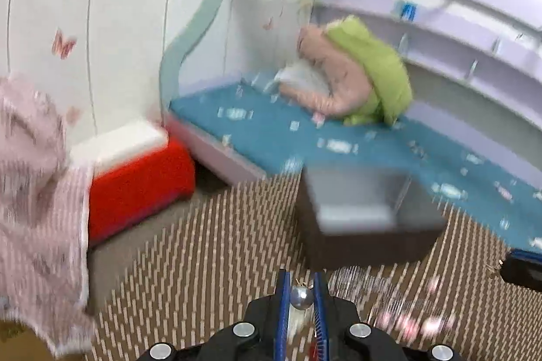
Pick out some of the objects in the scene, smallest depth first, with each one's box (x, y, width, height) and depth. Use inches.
brown open box: [296, 166, 150, 104], 9.2 in
red storage box: [89, 138, 106, 108], 37.2 in
green pillow: [325, 16, 88, 109], 46.8 in
pink pillow: [279, 25, 94, 92], 47.0 in
small blue box: [400, 2, 17, 19], 47.3 in

